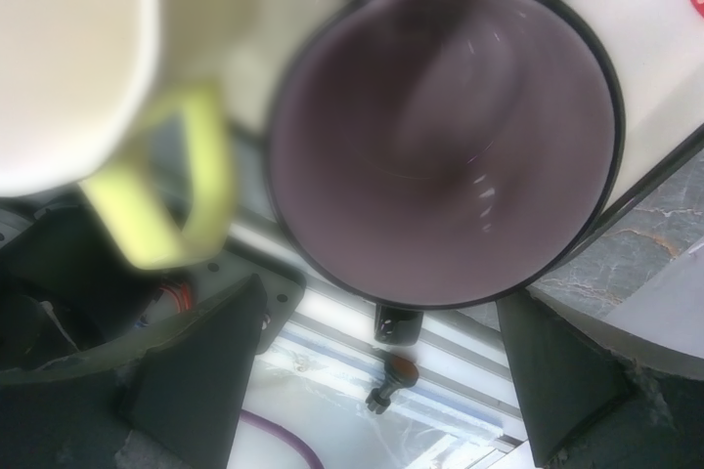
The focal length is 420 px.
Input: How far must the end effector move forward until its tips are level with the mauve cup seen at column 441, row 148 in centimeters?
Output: around 6.3 cm
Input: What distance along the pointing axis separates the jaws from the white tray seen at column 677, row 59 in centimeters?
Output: around 8.3 cm
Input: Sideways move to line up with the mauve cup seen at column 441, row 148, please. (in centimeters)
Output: right 2.6 cm
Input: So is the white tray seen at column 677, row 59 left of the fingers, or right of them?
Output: right
